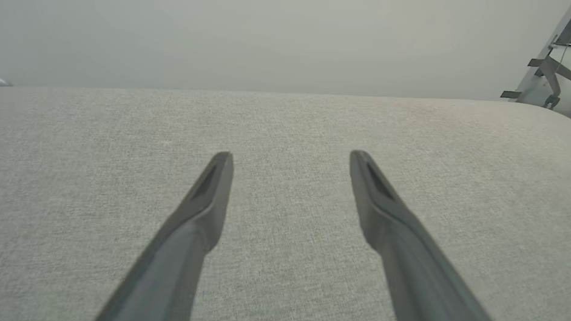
the surface at (76, 274) distance from lens: 17 centimetres
extra camera distance the surface at (346, 37) compared to the surface at (407, 221): 51 centimetres
extra camera distance the surface at (59, 206) compared to the surface at (16, 287): 4 centimetres
depth at the surface at (303, 28): 56 centimetres
depth of the surface at (38, 176): 21 centimetres
true distance the surface at (16, 287) to the surface at (38, 176): 9 centimetres
spatial distance the surface at (303, 28) to the surface at (346, 37): 9 centimetres
